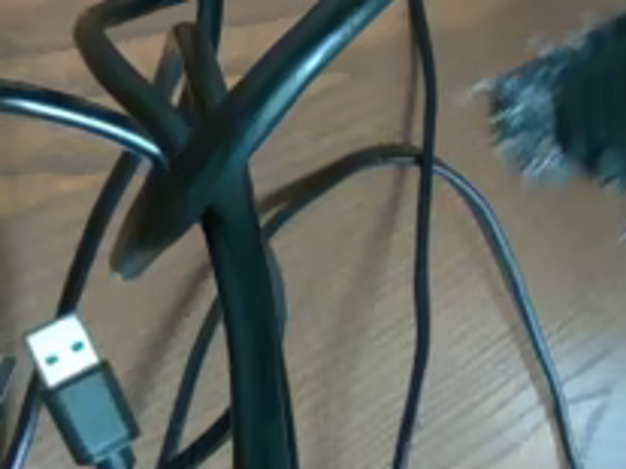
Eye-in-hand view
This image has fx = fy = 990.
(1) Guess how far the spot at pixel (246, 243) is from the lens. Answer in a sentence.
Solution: Looking through the camera, the spot at pixel (246, 243) is about 9.6cm away.
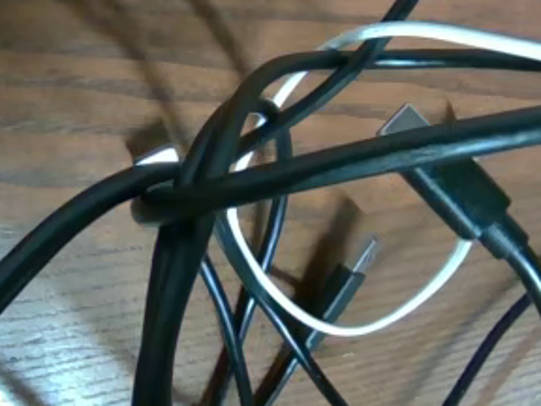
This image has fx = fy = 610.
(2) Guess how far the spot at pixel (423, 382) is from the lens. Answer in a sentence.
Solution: Looking through the camera, the spot at pixel (423, 382) is about 24.8cm away.
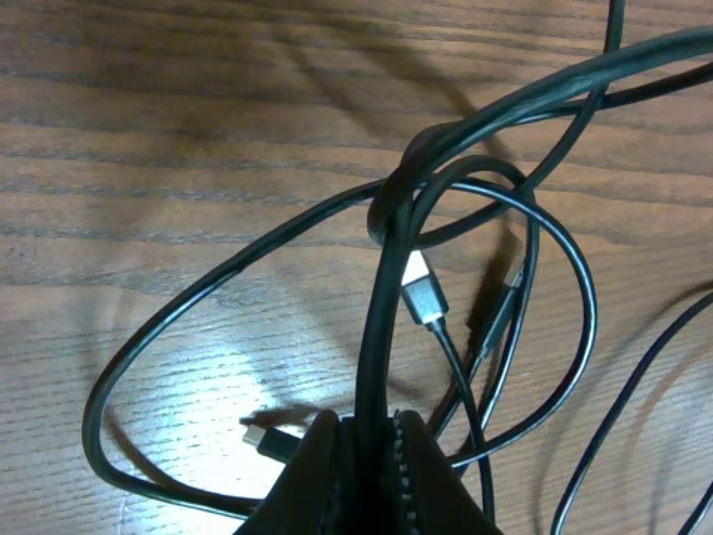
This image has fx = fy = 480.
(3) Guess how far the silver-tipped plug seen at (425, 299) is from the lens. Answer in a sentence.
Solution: Looking through the camera, the silver-tipped plug seen at (425, 299) is about 18.5cm away.
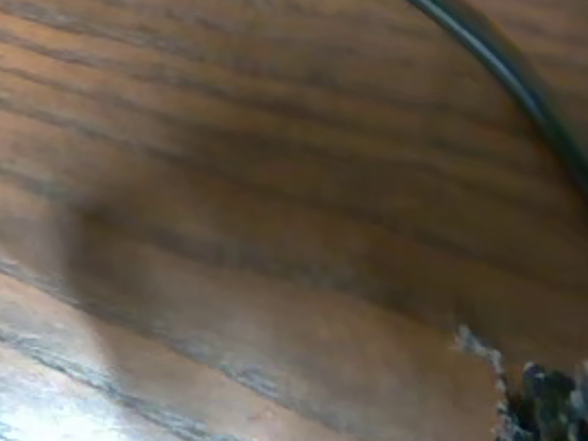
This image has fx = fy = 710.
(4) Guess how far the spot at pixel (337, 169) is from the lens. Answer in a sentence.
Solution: Looking through the camera, the spot at pixel (337, 169) is about 14.2cm away.
